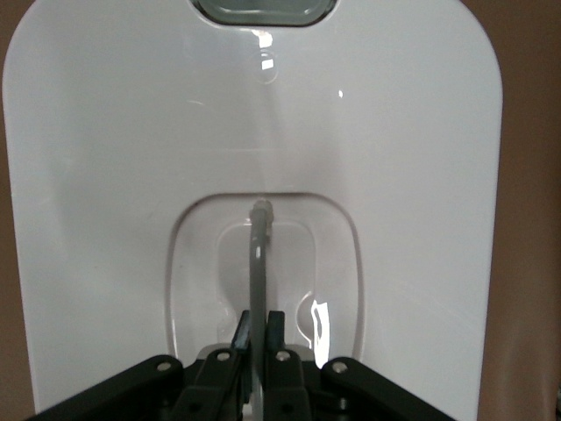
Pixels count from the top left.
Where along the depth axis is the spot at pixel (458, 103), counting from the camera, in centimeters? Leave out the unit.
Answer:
15.0
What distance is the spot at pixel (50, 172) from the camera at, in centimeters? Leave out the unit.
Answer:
15.0
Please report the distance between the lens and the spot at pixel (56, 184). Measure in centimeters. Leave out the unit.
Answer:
15.1
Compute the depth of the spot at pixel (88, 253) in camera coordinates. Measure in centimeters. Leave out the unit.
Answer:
15.8
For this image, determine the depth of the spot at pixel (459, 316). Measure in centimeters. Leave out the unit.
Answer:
16.7
